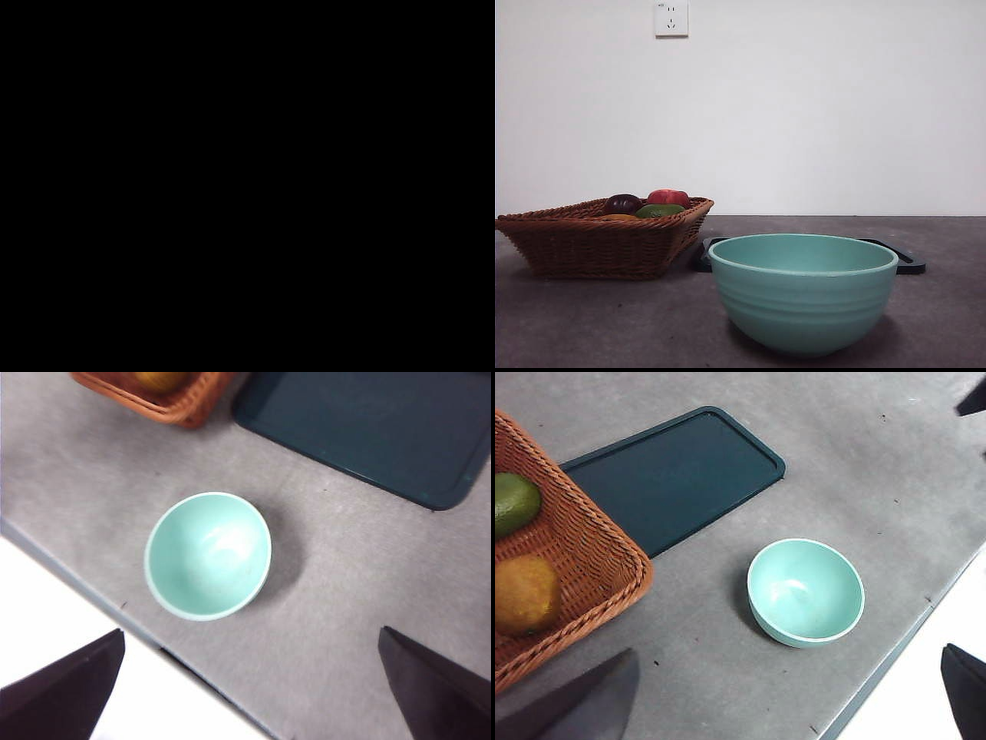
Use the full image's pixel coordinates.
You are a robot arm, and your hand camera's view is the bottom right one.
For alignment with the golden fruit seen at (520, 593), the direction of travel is left.
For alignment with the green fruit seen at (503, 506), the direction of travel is left.
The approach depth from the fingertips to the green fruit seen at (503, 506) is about 29.2 centimetres.
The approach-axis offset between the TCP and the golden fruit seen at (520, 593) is 22.2 centimetres.
